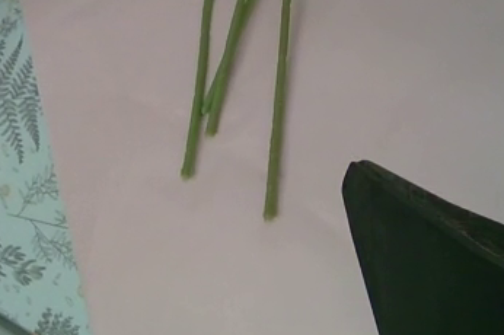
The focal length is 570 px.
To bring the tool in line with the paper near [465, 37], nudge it right.
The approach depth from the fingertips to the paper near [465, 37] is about 123 mm.
